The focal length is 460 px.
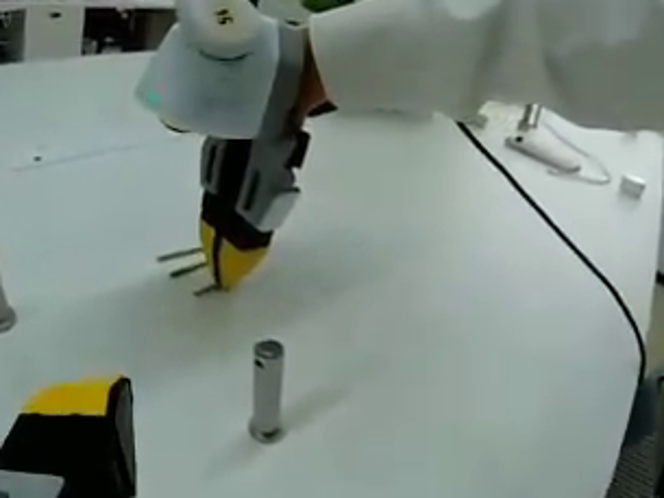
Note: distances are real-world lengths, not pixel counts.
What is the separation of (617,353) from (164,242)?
0.385 meters

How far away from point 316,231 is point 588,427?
28.4 centimetres

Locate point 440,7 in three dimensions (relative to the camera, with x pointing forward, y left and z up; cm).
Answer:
(21.1, -5.5, 12.5)

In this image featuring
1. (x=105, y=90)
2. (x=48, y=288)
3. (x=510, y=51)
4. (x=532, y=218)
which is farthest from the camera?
(x=105, y=90)

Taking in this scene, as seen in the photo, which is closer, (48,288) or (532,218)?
(48,288)

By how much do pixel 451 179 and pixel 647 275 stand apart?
290 mm

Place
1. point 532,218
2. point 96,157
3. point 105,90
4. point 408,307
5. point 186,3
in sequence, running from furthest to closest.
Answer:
point 105,90
point 532,218
point 96,157
point 408,307
point 186,3

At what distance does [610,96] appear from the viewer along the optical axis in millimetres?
199

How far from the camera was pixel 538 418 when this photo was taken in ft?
0.854

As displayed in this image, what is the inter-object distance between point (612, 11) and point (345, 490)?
0.905 feet

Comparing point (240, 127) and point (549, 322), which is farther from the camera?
point (549, 322)

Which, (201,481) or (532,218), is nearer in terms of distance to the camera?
(201,481)

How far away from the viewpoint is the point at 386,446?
23.6cm

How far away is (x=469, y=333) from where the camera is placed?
1.080 ft

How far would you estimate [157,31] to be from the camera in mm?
3112

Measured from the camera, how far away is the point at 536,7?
0.648ft

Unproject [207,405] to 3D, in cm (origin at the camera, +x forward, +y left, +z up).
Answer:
(24.1, 7.0, -8.8)

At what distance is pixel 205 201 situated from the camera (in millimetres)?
309

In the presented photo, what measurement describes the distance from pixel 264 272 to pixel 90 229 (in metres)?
0.159

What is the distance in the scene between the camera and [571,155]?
0.834 m

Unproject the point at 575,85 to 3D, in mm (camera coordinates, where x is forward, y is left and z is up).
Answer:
(205, -127, 83)

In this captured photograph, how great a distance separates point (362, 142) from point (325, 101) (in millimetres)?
429

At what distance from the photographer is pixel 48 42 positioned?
7.089 feet
